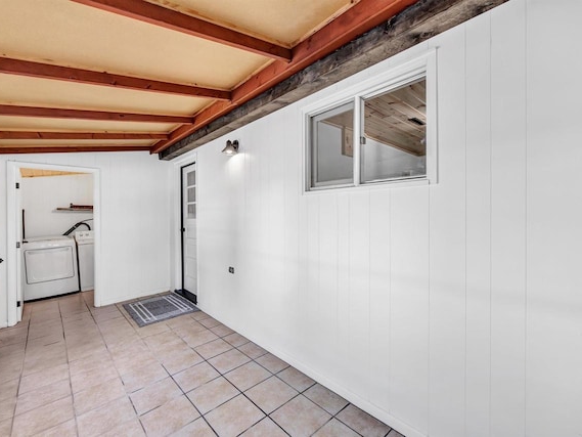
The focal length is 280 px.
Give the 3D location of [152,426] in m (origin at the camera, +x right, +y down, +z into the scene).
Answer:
(-0.94, 1.42, 1.96)

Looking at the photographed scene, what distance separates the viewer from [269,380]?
2.47m

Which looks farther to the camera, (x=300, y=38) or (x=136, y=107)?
(x=136, y=107)

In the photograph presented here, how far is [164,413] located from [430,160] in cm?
251

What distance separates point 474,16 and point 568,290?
1420mm

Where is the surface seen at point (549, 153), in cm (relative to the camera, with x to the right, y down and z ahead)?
(118, -30, 127)

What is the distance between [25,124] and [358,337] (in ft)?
12.5

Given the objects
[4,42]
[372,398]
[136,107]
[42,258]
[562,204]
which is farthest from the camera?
[42,258]

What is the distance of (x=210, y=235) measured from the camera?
3.95 meters

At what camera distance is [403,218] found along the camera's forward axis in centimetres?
179

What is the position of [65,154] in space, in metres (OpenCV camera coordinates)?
(-3.30, -0.95, 4.23)

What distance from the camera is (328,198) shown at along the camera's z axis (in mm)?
2289

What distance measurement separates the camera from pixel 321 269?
7.77 ft

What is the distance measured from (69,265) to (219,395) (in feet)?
14.3

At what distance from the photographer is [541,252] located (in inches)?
51.1

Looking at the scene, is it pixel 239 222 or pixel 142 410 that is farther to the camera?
pixel 239 222

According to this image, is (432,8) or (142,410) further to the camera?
(142,410)

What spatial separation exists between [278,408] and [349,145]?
2.06 m

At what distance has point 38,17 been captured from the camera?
1.42 meters

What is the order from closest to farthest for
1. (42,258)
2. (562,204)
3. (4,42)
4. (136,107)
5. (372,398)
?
(562,204) < (4,42) < (372,398) < (136,107) < (42,258)

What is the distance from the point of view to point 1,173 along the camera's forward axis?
374 centimetres

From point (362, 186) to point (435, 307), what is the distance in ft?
2.96

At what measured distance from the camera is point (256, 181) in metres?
3.05
